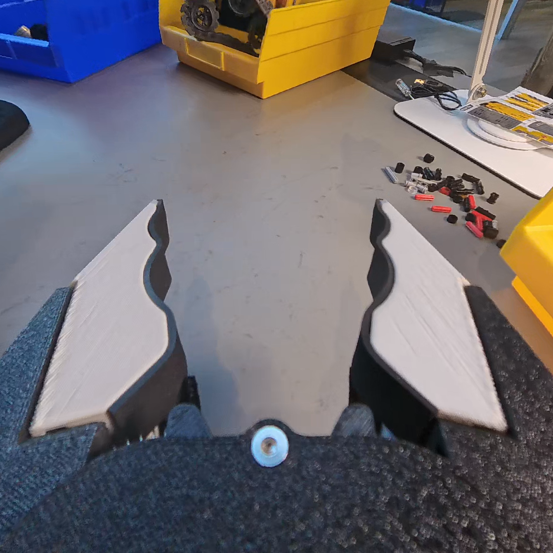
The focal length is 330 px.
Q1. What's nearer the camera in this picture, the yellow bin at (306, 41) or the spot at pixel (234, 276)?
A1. the spot at pixel (234, 276)

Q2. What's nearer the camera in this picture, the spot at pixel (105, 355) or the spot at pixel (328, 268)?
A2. the spot at pixel (105, 355)

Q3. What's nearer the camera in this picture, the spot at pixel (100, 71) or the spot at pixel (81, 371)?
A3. the spot at pixel (81, 371)

